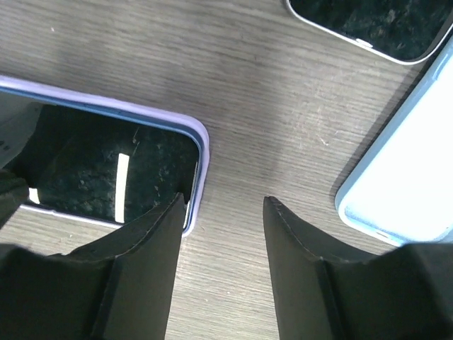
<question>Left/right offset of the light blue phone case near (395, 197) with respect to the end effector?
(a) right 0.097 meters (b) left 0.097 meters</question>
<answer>a</answer>
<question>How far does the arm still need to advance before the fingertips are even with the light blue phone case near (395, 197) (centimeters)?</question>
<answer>0.5 centimeters</answer>
